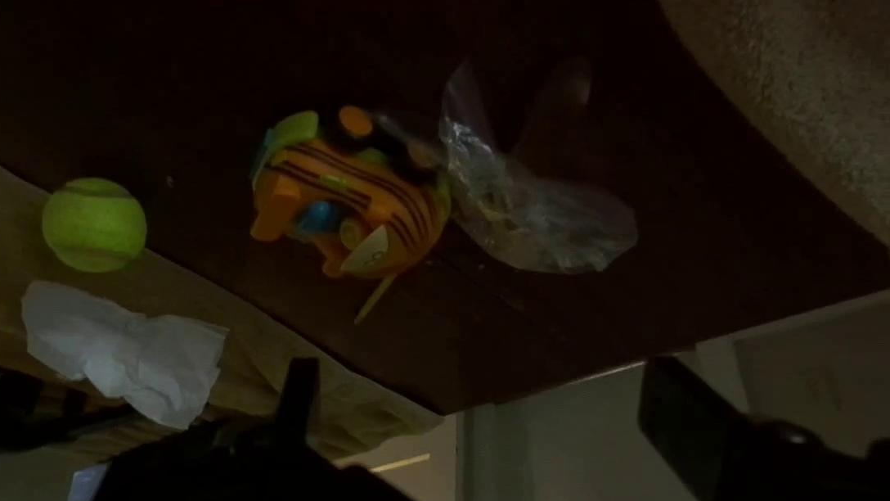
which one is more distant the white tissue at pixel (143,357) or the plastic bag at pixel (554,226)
white tissue
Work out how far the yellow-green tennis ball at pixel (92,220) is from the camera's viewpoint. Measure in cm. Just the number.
37.3
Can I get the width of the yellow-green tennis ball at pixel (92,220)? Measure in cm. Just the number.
5.9
